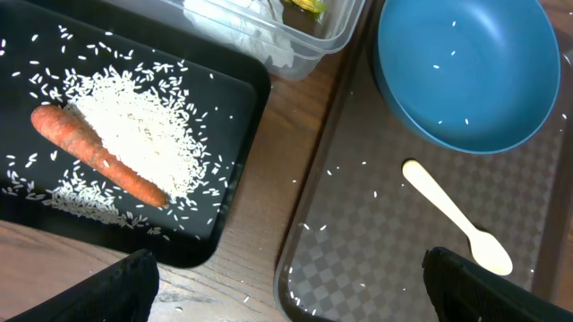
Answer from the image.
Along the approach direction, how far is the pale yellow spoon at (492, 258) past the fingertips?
about 16.3 centimeters
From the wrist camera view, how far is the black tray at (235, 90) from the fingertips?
about 22.4 centimeters
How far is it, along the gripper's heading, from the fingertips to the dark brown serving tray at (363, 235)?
about 16.2 centimeters
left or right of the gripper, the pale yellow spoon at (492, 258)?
right
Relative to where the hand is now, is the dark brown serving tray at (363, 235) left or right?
right
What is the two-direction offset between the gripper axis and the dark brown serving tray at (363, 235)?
right 7.6 centimeters / down 12.6 centimeters
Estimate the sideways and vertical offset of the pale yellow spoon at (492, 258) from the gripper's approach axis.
right 22.1 centimeters / down 15.9 centimeters
